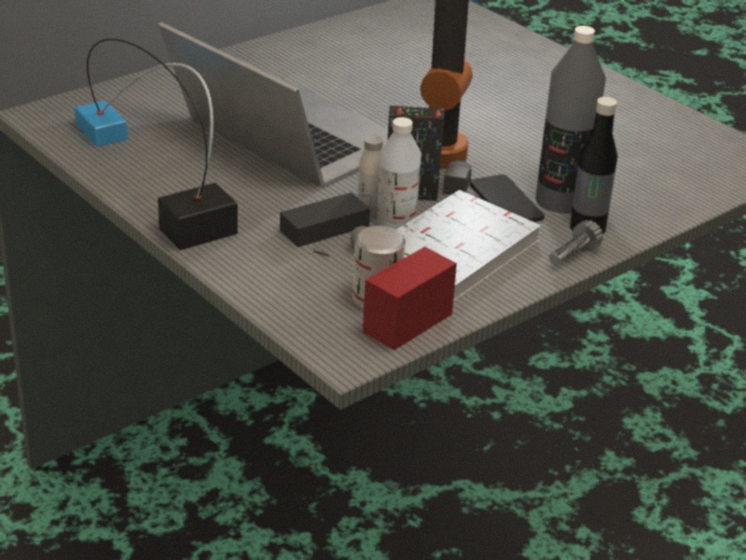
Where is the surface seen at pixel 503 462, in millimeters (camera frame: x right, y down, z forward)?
(289, 405, 3111)

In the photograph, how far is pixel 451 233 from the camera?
2.221 metres

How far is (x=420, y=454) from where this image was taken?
3121 millimetres

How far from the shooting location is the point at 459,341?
2043 mm

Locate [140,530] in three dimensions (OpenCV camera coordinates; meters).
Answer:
(-0.479, 0.515, 2.883)

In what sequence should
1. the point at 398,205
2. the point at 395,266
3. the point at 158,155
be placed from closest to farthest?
the point at 395,266
the point at 398,205
the point at 158,155

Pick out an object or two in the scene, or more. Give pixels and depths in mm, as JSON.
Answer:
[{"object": "bolt", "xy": [580, 240], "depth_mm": 2219}, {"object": "box", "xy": [408, 298], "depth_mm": 1976}]

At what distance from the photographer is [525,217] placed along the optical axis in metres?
2.313

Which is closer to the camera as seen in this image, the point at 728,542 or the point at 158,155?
the point at 158,155

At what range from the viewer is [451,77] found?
235.8cm

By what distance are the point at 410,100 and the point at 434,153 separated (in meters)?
0.386

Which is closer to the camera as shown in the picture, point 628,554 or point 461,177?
point 461,177

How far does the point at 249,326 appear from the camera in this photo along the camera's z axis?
206.0cm

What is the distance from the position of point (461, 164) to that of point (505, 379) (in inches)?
41.31

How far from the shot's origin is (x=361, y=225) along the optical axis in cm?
227.2

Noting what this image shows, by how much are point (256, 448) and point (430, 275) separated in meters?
1.221

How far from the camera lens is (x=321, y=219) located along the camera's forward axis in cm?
222.7

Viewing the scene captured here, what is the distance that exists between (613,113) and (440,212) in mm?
317
